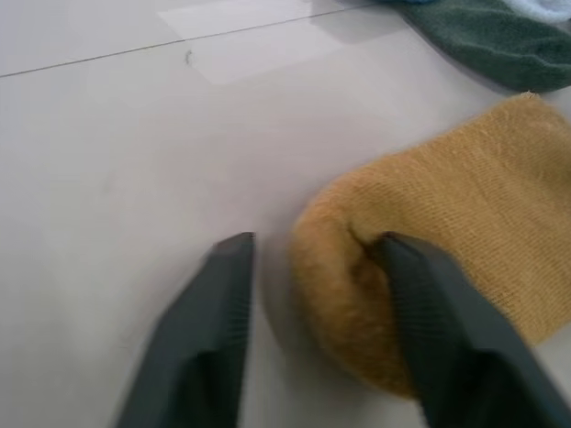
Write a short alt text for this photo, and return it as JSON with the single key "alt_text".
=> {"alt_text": "A robot gripper reaching toward a mustard-yellow piece of fabric on a pale surface, with dark green fabric in the top right corner."}
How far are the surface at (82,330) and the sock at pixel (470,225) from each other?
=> 4.6 inches
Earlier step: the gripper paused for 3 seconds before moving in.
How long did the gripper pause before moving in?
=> The gripper paused for 3 seconds.
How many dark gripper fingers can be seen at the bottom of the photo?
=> There are two dark gripper fingers.
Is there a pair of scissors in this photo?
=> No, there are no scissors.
